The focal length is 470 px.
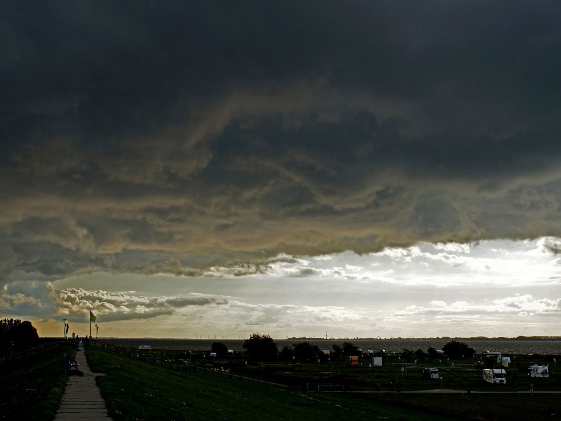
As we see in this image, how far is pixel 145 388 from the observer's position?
38.7 meters

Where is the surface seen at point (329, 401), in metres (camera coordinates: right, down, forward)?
(7.17, 27.99, 69.39)

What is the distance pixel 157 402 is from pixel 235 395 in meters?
24.4

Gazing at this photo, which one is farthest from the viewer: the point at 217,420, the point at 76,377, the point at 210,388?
the point at 210,388

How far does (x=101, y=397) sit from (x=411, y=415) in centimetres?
4531

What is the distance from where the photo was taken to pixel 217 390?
189 ft

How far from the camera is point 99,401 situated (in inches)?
1136

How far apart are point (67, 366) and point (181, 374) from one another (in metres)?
34.2

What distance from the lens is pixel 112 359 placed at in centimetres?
6605

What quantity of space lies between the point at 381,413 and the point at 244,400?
2012cm

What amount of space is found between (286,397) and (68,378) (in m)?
36.8

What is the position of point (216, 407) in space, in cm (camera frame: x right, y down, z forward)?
(-538, 1644, 3970)

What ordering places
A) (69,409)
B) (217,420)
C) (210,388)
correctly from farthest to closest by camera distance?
(210,388)
(217,420)
(69,409)

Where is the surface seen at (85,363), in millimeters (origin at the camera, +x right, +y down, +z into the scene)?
(-22799, 17830, 55887)

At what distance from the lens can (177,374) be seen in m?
70.5

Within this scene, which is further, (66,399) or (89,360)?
(89,360)

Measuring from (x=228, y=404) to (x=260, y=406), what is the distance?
584 centimetres

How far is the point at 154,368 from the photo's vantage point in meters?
71.3

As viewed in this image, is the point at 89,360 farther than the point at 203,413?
Yes

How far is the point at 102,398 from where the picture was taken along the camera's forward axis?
29.7m

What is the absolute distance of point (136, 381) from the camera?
42.0m

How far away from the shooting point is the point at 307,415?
163 feet

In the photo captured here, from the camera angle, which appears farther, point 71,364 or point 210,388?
point 210,388
